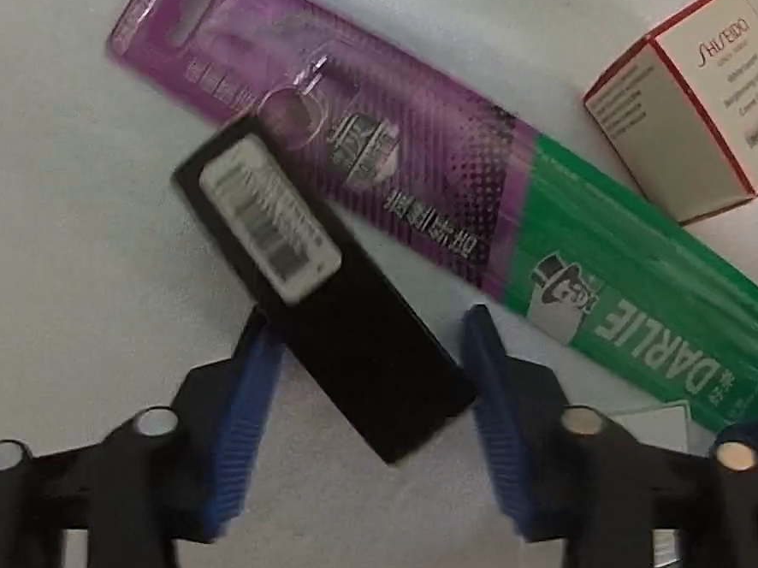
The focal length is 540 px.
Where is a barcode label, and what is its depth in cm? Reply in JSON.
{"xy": [269, 217], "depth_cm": 10.8}
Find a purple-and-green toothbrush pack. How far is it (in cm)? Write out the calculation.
Pixel: (452, 197)
Opposite edges: (420, 255), (509, 113)
Size in the image = √((509 - 420)² + (255 - 113)²) = 168 px
Real size ≈ 4.4 cm
Depth = focal length · real size / size in the image = 540 · 4.4 / 168 = 14.1 cm
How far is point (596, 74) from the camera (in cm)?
14.6
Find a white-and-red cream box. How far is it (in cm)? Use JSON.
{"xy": [708, 103], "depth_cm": 10.7}
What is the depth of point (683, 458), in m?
0.071
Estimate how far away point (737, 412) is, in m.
0.122
